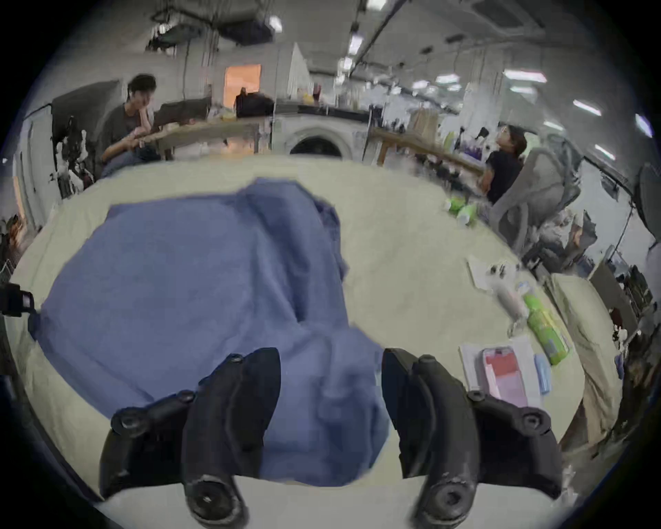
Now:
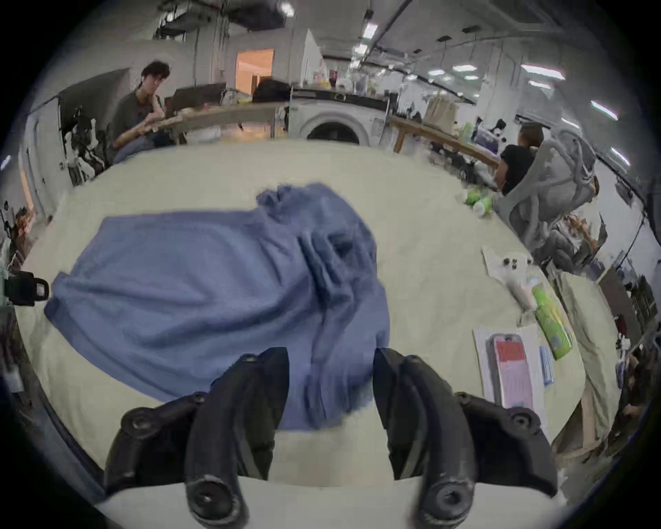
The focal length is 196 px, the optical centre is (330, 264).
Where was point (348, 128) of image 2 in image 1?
[331, 142]
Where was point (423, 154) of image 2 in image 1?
[408, 166]
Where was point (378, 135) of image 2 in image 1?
[361, 148]
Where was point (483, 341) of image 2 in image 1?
[471, 358]
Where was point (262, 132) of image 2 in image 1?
[247, 147]
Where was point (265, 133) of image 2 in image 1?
[250, 148]
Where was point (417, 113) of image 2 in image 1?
[401, 125]
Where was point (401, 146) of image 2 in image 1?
[384, 159]
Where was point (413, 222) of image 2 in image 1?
[394, 235]
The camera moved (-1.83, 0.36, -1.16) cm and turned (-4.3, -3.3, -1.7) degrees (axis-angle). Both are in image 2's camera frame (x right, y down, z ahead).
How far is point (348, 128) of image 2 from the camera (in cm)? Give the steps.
In image 1: (331, 142)
Lens distortion: too large to triangulate
Depth by eye ≈ 101.8 cm
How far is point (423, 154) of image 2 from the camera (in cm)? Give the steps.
In image 1: (408, 166)
Lens distortion: too large to triangulate
Depth by eye ≈ 377.6 cm
